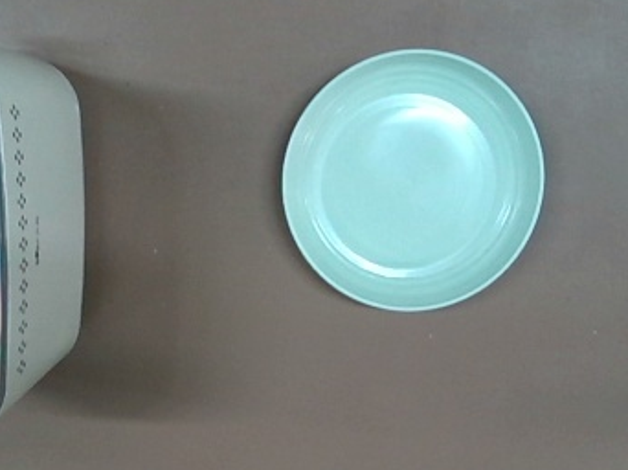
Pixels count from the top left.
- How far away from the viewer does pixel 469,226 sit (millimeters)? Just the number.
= 572
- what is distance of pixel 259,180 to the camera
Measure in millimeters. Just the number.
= 572
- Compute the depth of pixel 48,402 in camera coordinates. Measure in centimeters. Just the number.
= 58.8
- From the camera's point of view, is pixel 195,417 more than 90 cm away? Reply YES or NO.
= NO
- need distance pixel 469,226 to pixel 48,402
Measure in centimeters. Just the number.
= 38.0
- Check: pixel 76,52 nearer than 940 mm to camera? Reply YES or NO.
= YES
